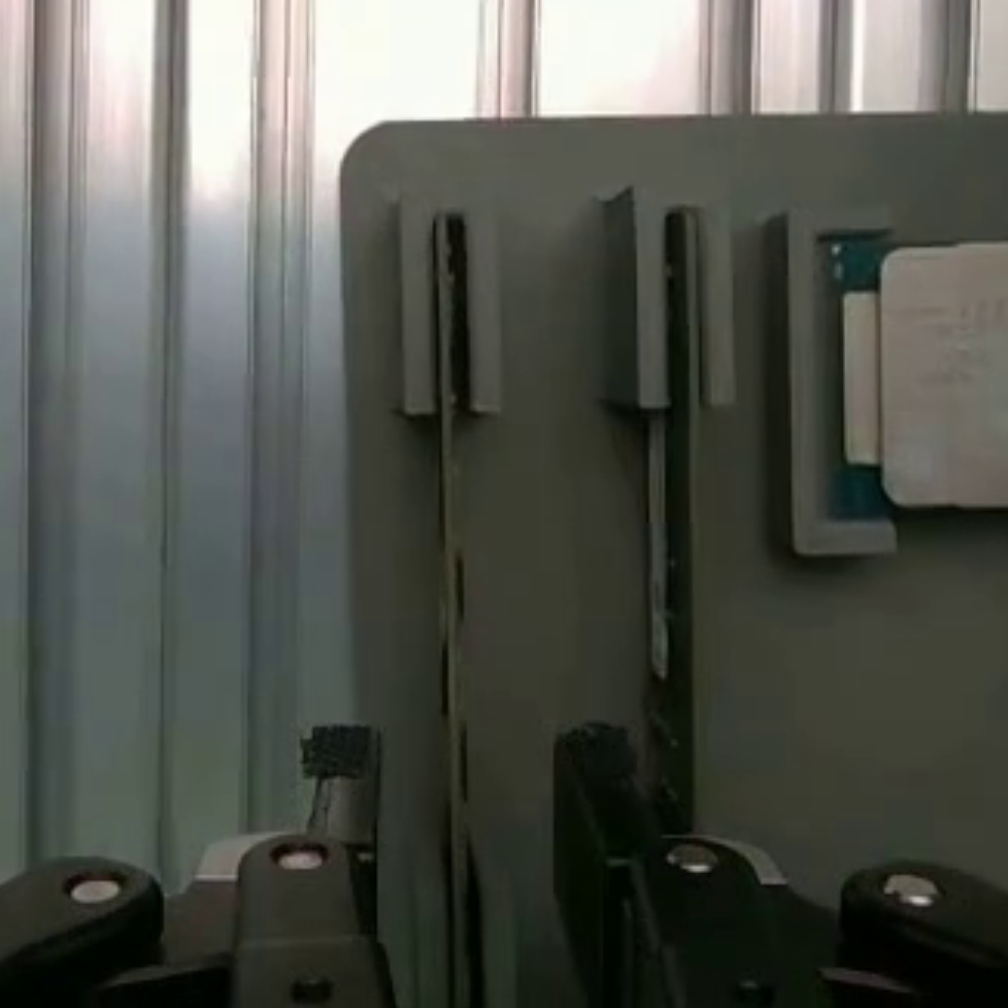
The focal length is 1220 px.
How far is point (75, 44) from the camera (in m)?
0.21
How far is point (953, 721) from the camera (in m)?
0.21
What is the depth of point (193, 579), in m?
0.21
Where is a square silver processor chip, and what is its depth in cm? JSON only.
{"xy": [997, 344], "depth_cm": 19.6}
